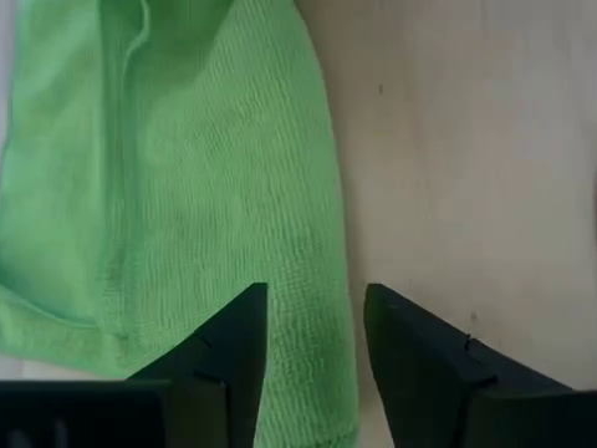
What is the full left/right, up/down, forward/back move of the jaws toward the green towel @ (x=167, y=198)?
=> 5.8 cm to the left; 0.8 cm up; 7.2 cm forward.
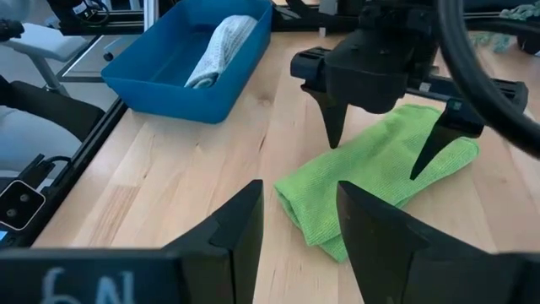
What is the full left/right, up/down, forward/back move of the jaws toward the blue tray @ (x=147, y=74)?
=> 21.5 cm to the left; 1.6 cm up; 37.4 cm forward.
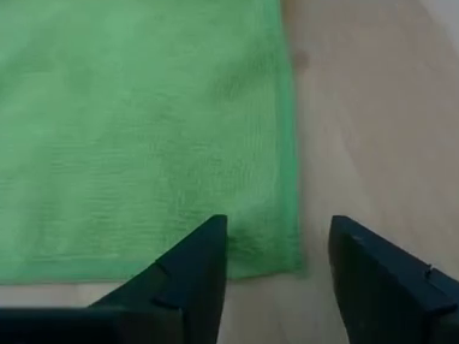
What is the full left/right, up/down, forward/back move of the jaws toward the green towel @ (x=82, y=126)?
=> 7.4 cm to the left; 1.9 cm up; 4.8 cm forward.
